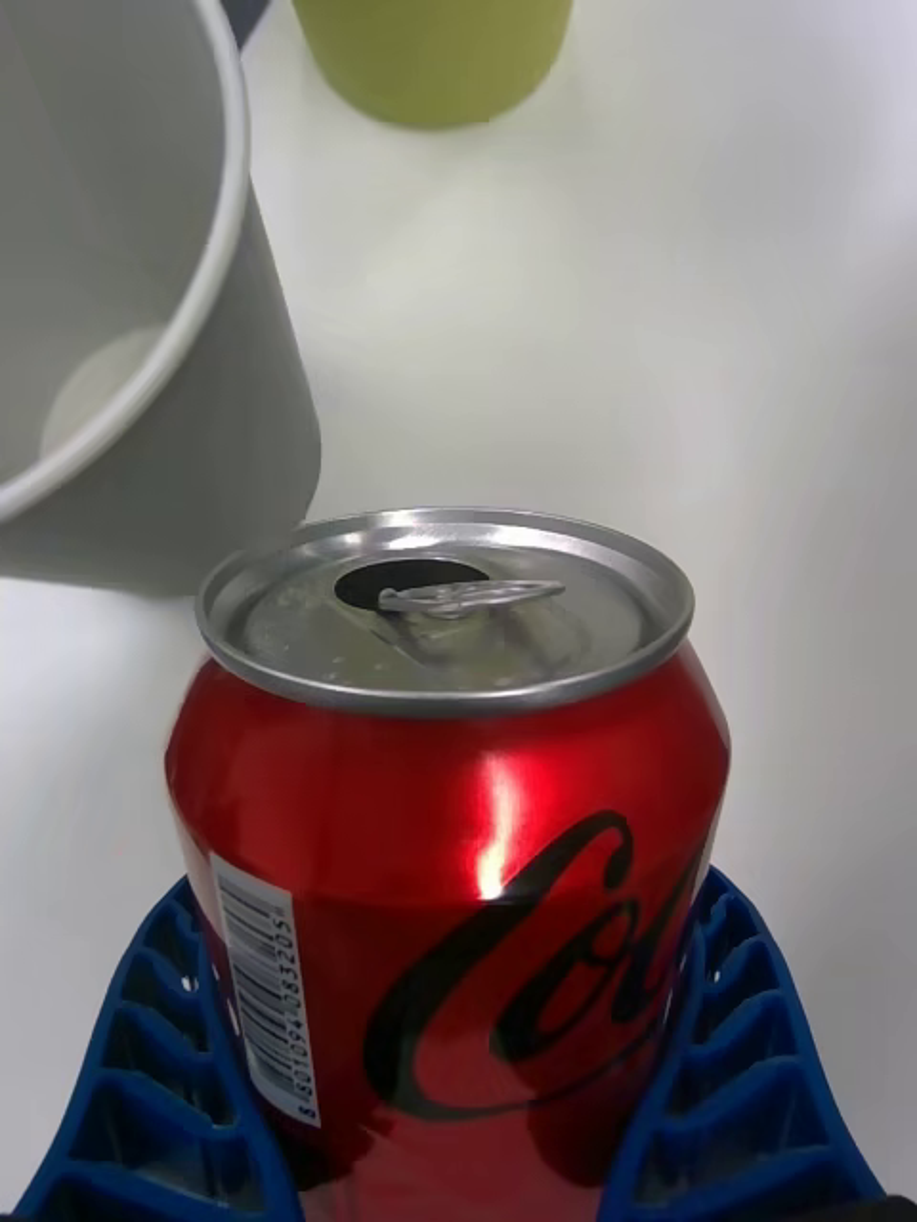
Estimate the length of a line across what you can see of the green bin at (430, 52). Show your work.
Physical size ≈ 13.3 cm
Edges: (318, 64), (551, 64)
Size in pixels = 551 - 318 = 233 px
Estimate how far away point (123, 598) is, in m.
0.394
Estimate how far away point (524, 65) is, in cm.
41.4
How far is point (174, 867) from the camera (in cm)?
37.5
